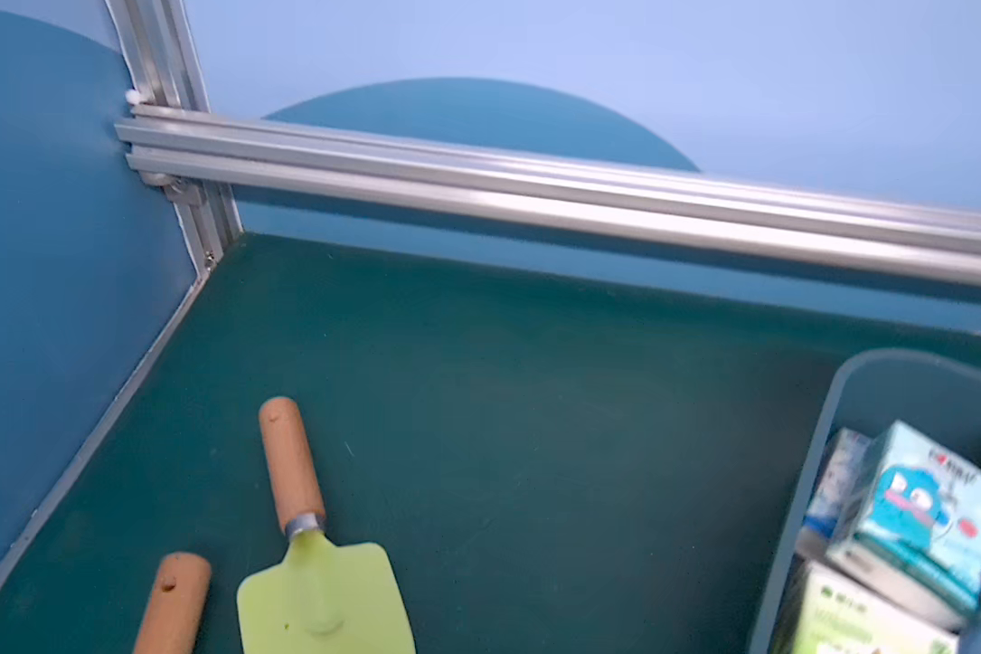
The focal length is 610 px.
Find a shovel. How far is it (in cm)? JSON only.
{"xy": [328, 644], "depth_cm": 26.2}
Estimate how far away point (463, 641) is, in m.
0.271
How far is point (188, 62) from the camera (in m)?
0.394
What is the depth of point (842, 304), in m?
0.426
